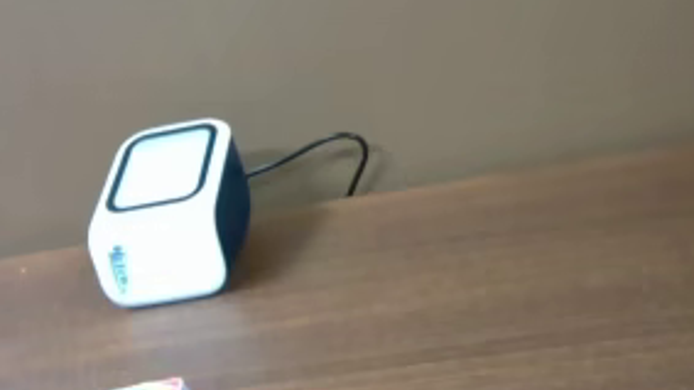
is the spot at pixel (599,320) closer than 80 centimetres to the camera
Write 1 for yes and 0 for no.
1
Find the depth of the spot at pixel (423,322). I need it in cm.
About 46.4 centimetres from the camera.
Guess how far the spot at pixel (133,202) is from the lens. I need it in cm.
It's roughly 57.1 centimetres from the lens.
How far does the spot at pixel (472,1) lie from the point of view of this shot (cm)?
It's roughly 58.4 centimetres from the lens.
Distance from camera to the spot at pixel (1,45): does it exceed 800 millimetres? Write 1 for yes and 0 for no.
0
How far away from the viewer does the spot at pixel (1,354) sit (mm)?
I'd estimate 568 millimetres.
